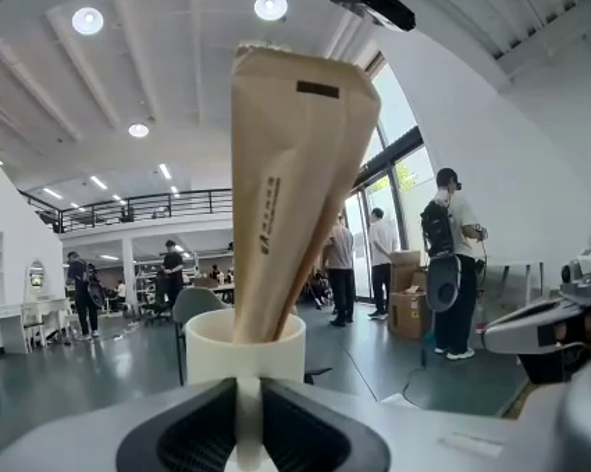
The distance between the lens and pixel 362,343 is 2.11m.
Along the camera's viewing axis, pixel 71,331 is 2.20m out.
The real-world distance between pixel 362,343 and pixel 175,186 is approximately 7.76m.
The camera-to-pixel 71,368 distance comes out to 1.11m.
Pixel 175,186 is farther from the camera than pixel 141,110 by 1.90m.
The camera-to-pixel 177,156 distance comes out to 6.23m.
